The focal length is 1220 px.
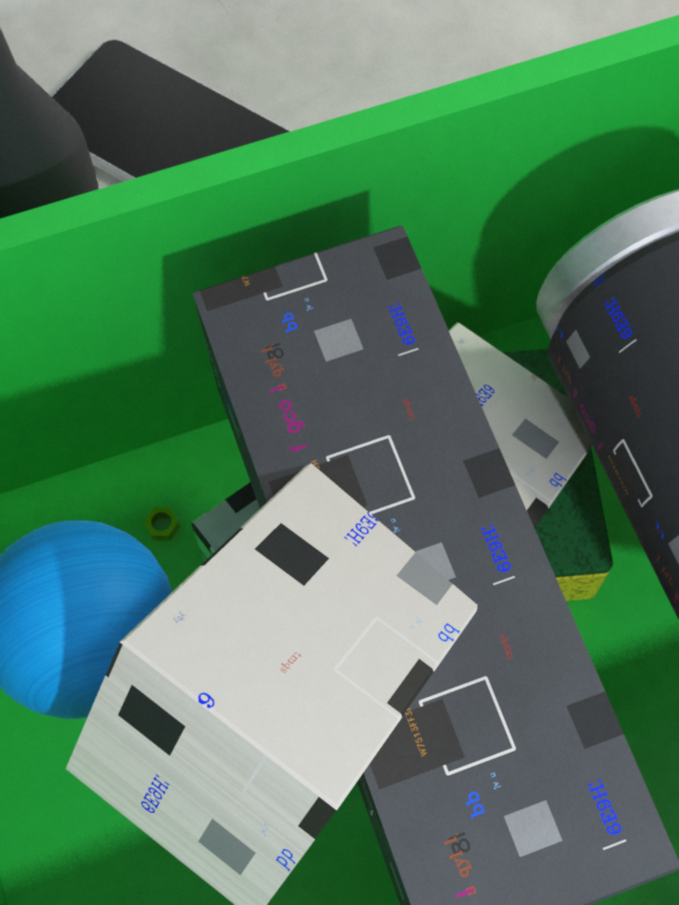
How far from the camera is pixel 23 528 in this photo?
1.737 feet

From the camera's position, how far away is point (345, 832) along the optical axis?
476mm

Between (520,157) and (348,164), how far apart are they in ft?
0.237

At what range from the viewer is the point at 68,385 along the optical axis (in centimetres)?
47.7

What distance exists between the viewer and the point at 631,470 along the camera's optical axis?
384mm

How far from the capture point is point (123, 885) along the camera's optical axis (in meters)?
0.469

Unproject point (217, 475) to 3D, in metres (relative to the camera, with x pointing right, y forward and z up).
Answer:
(-0.054, 0.539, -0.010)

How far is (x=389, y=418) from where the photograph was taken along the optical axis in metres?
0.374

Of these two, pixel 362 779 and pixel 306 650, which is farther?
pixel 362 779

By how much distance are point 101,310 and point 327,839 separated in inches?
8.67

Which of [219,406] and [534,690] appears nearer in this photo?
[534,690]

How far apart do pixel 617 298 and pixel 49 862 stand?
0.301 m

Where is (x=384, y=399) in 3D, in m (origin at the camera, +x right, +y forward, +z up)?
(0.014, 0.376, 0.016)

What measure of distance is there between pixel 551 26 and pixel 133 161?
0.762 feet

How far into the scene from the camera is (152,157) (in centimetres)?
60.3

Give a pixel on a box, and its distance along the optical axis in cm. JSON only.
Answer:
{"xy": [295, 657], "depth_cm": 31.6}

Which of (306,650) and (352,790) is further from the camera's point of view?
(352,790)

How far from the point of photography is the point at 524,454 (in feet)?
1.350
